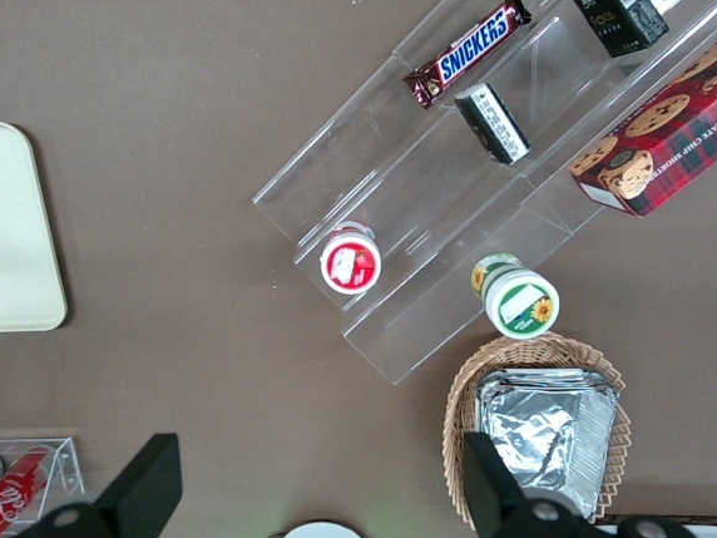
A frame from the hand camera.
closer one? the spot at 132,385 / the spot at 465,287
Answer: The spot at 465,287
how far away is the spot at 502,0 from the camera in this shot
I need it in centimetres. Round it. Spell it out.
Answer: Fifty-three centimetres
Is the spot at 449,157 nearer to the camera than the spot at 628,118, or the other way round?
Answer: The spot at 628,118
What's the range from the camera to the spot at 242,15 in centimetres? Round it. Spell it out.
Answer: Fifty-three centimetres
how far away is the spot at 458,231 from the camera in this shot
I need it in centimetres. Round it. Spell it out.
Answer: Fifty-eight centimetres
